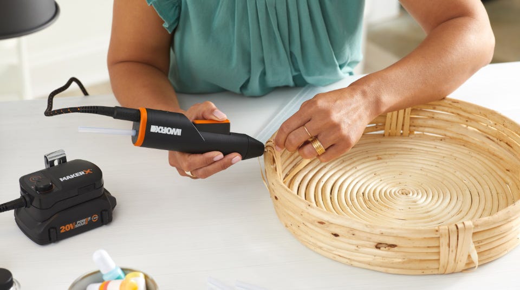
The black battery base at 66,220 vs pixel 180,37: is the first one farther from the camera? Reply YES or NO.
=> NO
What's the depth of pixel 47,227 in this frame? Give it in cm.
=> About 104.7cm from the camera.
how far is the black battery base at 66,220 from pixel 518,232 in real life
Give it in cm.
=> Estimated: 53.0cm.
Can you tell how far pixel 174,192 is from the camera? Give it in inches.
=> Pixel 174,192 sits about 45.5in away.
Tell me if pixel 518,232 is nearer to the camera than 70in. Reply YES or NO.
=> YES
